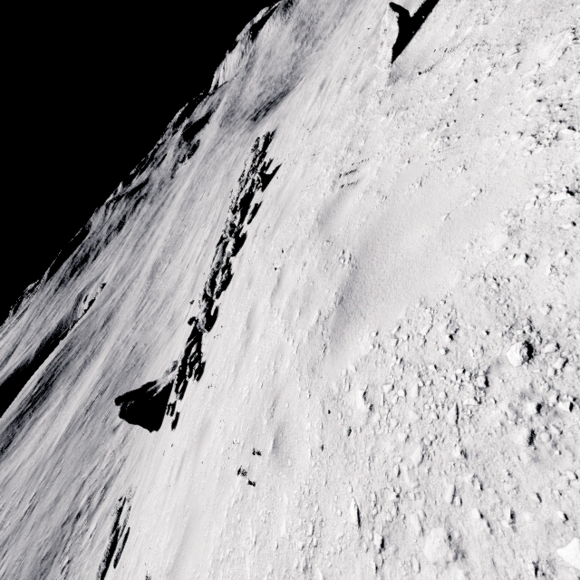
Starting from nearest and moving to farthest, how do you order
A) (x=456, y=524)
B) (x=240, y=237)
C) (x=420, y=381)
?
(x=456, y=524), (x=420, y=381), (x=240, y=237)

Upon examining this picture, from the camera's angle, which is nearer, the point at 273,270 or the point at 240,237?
the point at 273,270

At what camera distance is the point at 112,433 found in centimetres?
1973

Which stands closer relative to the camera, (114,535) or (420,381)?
(420,381)

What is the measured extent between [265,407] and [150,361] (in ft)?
73.1

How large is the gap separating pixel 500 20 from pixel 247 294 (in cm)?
511

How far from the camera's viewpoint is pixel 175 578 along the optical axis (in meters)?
3.65

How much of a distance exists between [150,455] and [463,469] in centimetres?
1398

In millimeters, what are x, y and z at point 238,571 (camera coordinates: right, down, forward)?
(-414, 2274, 2344)

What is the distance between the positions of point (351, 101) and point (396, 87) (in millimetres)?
1961

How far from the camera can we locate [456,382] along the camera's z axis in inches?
53.3

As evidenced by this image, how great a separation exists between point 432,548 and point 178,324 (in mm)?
22590

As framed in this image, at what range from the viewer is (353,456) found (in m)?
1.69

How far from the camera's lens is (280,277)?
4.40 meters

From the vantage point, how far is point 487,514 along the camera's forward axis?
3.42 feet

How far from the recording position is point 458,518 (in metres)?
1.11

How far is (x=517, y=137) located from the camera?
171 cm

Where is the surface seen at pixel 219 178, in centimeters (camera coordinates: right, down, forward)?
(-882, -1395, 3644)

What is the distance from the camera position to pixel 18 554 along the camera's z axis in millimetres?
19250

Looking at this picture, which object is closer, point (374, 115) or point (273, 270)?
point (374, 115)

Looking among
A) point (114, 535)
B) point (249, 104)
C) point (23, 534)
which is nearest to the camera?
point (114, 535)

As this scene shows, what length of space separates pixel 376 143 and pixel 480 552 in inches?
146

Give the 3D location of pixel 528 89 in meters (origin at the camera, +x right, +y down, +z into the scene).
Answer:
(1.49, -1.25, 1.81)
